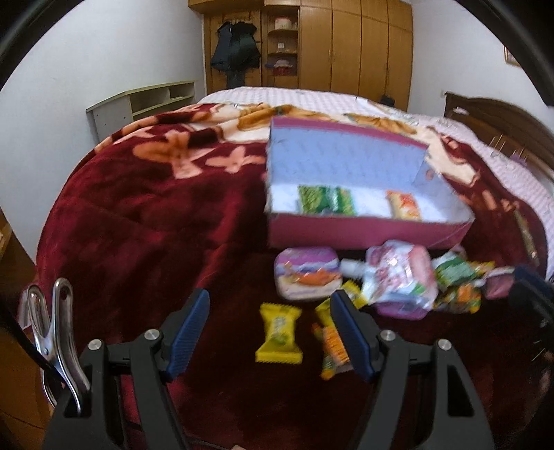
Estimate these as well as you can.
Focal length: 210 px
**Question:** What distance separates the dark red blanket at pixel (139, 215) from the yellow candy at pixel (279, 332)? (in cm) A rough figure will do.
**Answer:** 20 centimeters

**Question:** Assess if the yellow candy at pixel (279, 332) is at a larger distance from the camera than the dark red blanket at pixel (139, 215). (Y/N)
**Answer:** N

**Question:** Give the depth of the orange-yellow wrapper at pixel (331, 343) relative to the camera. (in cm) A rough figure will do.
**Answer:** 13 centimeters

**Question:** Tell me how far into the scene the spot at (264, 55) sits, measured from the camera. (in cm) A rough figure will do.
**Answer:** 229 centimeters

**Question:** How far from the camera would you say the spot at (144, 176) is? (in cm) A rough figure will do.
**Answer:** 26 centimeters

